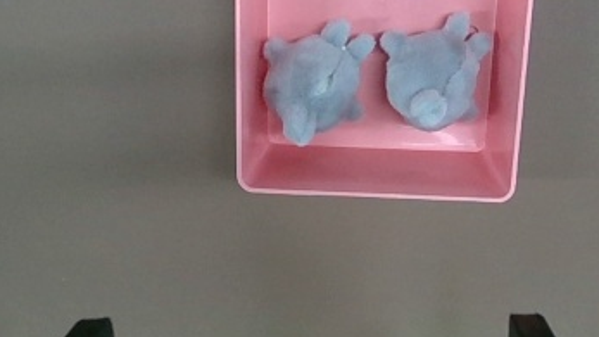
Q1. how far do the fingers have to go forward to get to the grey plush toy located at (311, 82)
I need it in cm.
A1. 43.3

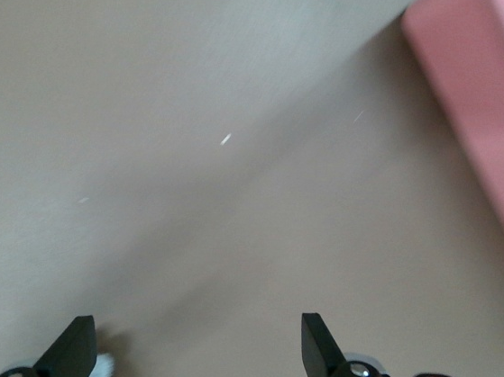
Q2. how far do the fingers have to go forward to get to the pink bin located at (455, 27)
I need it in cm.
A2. 7.3

